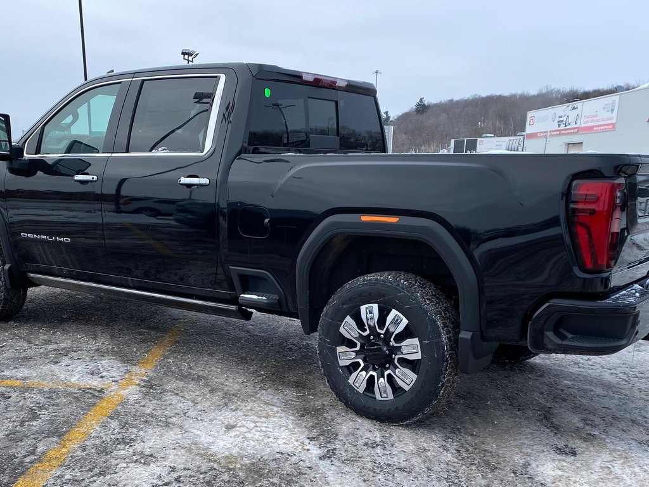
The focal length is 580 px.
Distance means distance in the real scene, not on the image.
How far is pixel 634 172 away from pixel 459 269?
0.87m

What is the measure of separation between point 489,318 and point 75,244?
2967 millimetres

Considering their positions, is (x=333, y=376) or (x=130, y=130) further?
(x=130, y=130)

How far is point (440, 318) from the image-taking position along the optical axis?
2.85m

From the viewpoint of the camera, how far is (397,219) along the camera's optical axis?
9.47ft

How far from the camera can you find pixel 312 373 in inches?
152

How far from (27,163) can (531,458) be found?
12.9 feet

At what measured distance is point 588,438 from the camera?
3.01 metres

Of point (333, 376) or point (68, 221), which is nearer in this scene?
point (333, 376)

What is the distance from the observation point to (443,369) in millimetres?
2818

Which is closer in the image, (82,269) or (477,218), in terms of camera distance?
(477,218)

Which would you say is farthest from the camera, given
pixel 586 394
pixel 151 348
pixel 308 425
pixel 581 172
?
pixel 151 348

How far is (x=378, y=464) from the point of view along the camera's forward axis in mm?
2678

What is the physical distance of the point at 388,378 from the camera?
9.78 ft

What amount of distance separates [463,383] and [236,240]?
1.74 metres

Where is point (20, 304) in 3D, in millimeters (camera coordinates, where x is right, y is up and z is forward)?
(-2532, -504, 4797)

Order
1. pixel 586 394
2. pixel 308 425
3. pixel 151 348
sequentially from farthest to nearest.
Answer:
pixel 151 348, pixel 586 394, pixel 308 425

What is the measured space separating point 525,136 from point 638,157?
156 ft

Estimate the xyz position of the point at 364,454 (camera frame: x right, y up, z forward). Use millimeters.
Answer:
(191, -1014, 2770)

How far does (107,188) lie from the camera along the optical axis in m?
3.90

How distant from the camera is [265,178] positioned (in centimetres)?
328

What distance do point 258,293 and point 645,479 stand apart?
7.19 feet

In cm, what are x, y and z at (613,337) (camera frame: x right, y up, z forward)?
(126, -41, 250)
